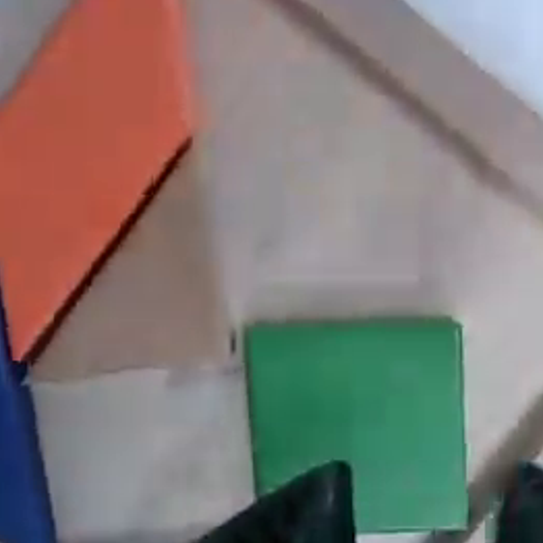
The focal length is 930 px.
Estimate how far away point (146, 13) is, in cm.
14.5
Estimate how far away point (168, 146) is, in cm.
14.9
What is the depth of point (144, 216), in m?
0.15
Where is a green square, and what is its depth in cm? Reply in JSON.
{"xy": [365, 392], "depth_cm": 15.8}
